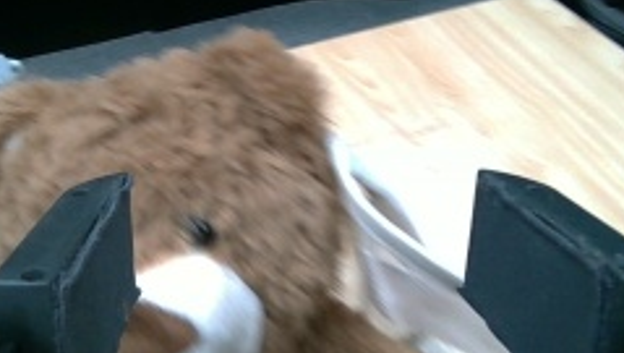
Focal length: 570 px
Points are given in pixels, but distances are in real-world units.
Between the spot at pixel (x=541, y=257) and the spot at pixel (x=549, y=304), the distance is 7 millimetres.
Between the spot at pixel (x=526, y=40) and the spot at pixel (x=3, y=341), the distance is 602 millimetres.
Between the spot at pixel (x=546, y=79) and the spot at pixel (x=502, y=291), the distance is 500 millimetres.
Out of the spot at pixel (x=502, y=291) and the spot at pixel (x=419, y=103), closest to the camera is the spot at pixel (x=502, y=291).
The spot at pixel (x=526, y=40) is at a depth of 590 millimetres.
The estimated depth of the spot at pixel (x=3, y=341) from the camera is 65 millimetres.
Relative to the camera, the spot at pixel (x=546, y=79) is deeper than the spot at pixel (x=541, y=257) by 462 millimetres.
